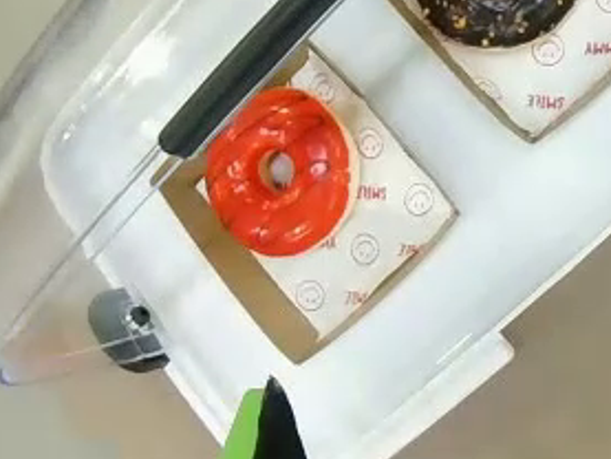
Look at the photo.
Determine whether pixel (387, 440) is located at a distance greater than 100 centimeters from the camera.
No
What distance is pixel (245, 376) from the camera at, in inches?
19.1 inches
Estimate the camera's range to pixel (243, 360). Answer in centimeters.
48.3 centimeters
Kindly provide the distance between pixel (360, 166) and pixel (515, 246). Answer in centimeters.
9.7 centimeters
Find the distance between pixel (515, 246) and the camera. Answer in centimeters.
42.0 centimeters
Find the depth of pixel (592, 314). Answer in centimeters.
41.2 centimeters
